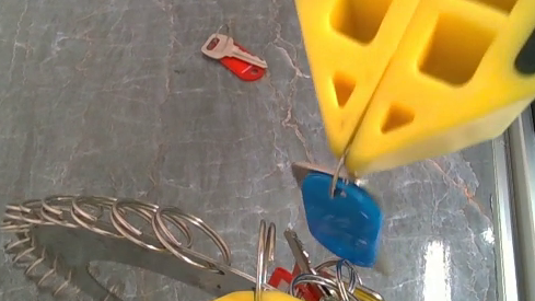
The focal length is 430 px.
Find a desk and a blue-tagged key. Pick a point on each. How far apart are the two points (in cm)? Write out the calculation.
Desk: pixel (38, 55), depth ~ 33.0 cm
Blue-tagged key: pixel (342, 219), depth ~ 10.3 cm
Offset in the image plane ~ 20.8 cm
Depth offset = 33.0 - 10.3 = 22.7 cm
Total distance = sqrt(offset in the image plane**2 + depth offset**2) = sqrt(20.8**2 + 22.7**2) = 30.8 cm
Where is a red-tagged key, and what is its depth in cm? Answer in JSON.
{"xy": [234, 58], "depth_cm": 33.0}
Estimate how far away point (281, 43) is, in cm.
34.4
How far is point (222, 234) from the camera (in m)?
0.26
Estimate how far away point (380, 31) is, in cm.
7.9
